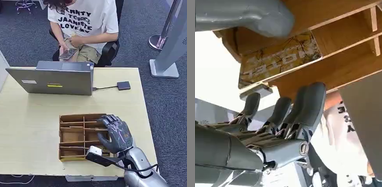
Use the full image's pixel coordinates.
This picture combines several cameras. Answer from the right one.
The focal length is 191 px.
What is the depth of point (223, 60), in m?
0.330
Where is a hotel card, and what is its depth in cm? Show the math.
Pixel: (280, 59)
Endpoints: (239, 74), (317, 45)
Apparent span = sqrt((317 - 239)^2 + (74 - 45)^2) = 83 px
Real span ≈ 5.4 cm
Depth = focal length * real span / apparent span = 191 * 5.4 / 83 = 12.4 cm
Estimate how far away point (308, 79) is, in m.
0.187
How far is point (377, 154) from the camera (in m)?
0.278
